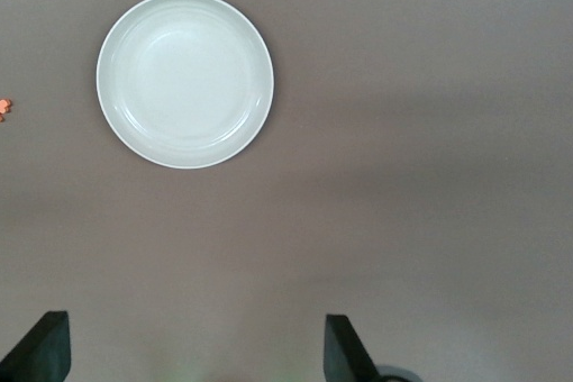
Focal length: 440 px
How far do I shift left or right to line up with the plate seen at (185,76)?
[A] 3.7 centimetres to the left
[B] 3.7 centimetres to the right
A

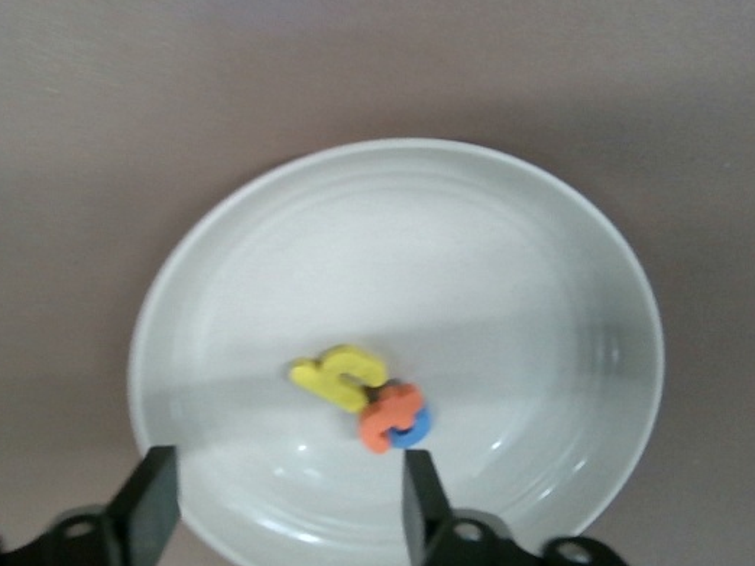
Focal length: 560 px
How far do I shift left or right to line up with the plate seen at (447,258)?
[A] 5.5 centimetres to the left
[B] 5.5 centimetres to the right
B

